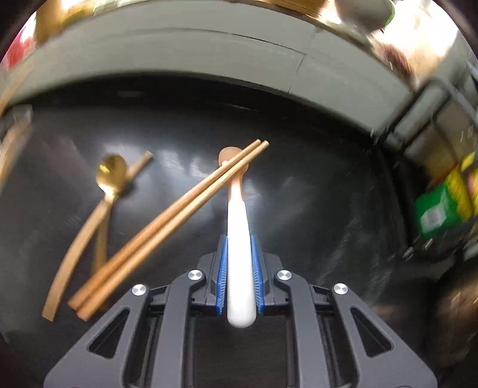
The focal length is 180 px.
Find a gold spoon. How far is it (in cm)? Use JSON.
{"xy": [112, 170], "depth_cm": 14.7}
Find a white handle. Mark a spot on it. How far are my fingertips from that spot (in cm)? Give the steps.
Where the fingertips would meet: pixel (241, 246), depth: about 12.9 cm
White handle: pixel (241, 298), depth: about 8.4 cm
Forward = object depth - fingertip depth = 8.4 - 12.9 = -4.5 cm
Right of the fingertips: about 0.0 cm
Down from the fingertips: about 1.6 cm
Total distance = sqrt(forward^2 + right^2 + down^2) = sqrt((-4.5)^2 + 0.0^2 + 1.6^2) = 4.8 cm
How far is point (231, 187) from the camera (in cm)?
14.9
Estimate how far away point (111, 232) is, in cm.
14.2
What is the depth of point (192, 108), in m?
0.240
